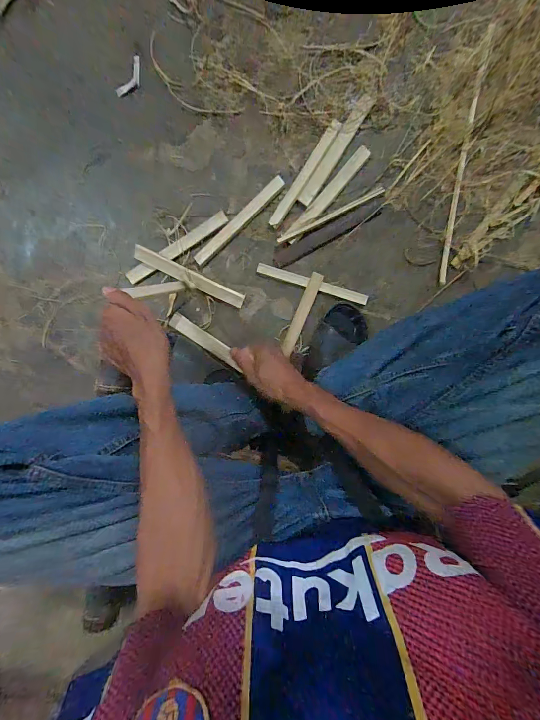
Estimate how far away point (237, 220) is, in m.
0.60
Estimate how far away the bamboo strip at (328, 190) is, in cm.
59.5
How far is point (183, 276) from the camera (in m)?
0.60
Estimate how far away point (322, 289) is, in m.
0.61
